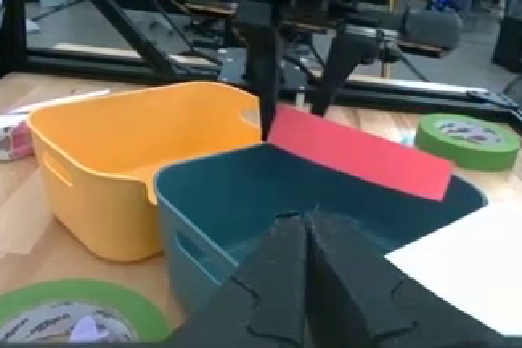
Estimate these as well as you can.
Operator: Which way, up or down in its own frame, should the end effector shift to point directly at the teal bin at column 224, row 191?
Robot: Down
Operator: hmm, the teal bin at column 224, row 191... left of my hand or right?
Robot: Left
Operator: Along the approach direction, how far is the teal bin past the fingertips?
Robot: Roughly 24.6 centimetres
